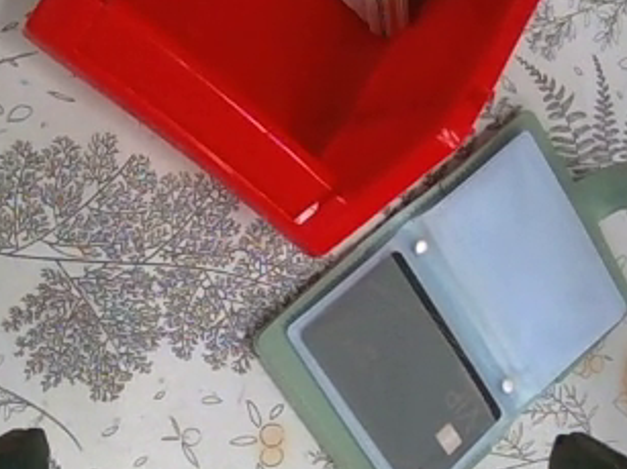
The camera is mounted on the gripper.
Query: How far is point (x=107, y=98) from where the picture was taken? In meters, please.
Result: 0.280
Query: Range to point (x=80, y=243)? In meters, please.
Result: 0.299
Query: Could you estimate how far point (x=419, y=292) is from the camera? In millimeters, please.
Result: 343
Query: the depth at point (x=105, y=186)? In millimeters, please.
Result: 304
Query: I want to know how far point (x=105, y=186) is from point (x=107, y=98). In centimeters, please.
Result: 3.6
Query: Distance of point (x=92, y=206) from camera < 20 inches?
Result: yes
